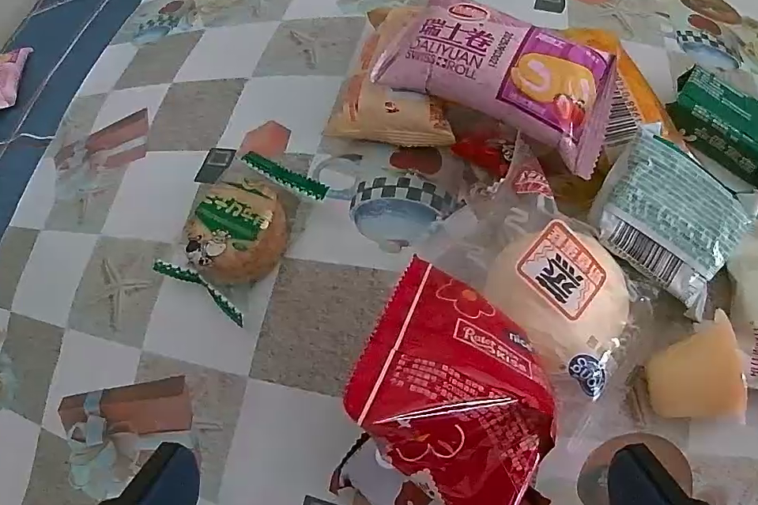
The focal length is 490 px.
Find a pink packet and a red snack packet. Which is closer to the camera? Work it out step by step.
Pink packet: at (465, 52), depth: about 18.3 cm
Red snack packet: at (452, 394), depth: about 12.7 cm
Comparison: 12.7 < 18.3
Answer: red snack packet
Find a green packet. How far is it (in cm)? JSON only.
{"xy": [720, 120], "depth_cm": 19.8}
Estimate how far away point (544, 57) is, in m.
0.177
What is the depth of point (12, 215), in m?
0.282
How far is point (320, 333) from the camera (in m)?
0.216
